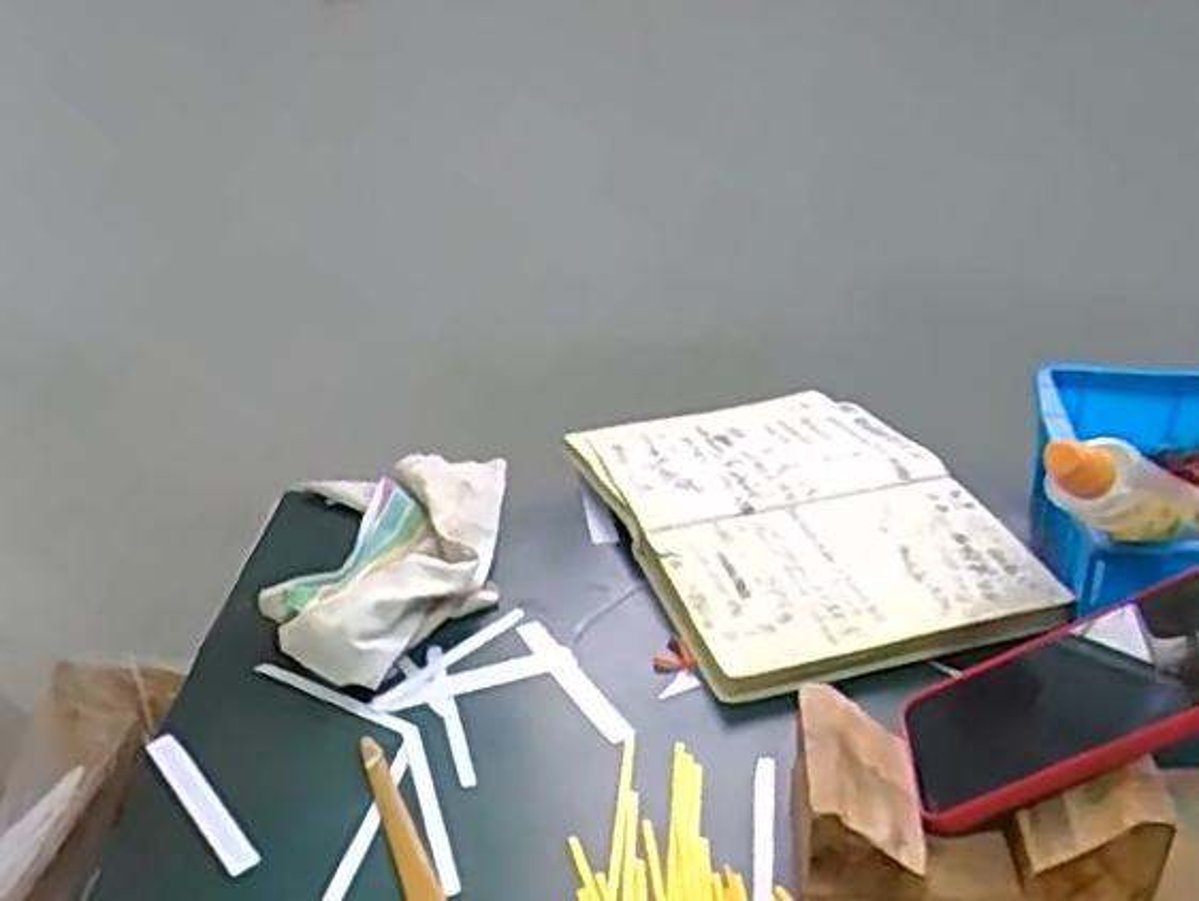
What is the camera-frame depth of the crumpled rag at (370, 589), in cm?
74.8
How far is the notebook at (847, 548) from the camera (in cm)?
76.1
